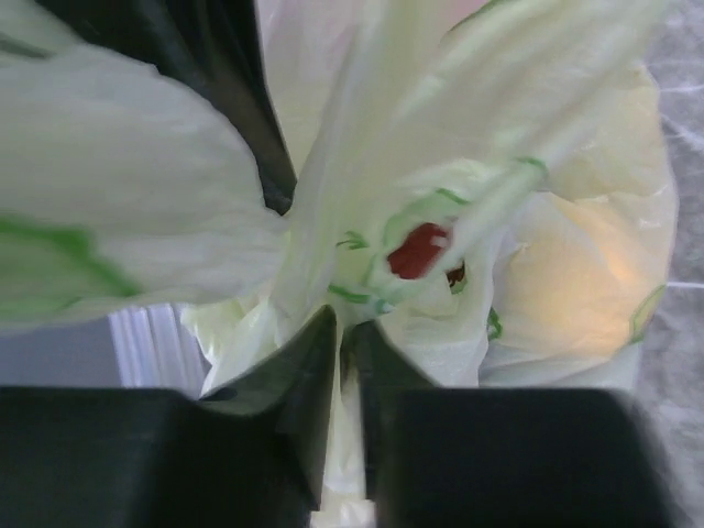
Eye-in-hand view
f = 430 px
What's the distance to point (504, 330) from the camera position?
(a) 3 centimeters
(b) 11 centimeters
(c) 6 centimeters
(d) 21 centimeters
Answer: d
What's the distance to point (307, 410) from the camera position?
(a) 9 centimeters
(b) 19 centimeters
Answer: a
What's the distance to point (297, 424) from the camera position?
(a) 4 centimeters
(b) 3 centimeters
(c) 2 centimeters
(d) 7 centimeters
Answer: d
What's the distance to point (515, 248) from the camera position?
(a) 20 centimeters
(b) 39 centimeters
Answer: a
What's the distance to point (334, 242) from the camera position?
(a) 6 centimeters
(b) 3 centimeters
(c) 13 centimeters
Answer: c
